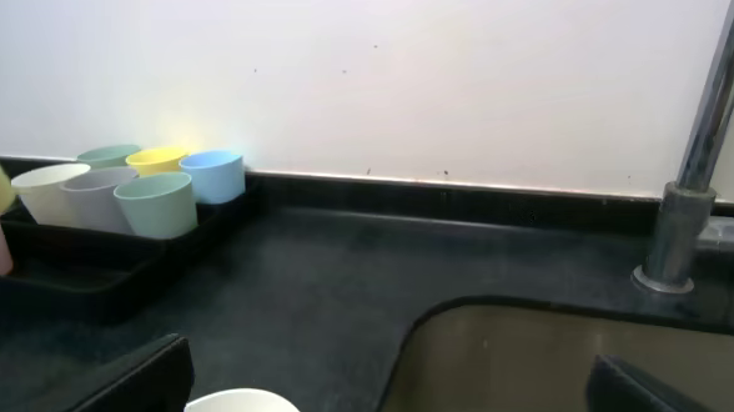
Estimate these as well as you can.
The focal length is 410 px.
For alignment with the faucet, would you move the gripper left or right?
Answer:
right
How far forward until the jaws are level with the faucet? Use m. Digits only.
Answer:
0.248
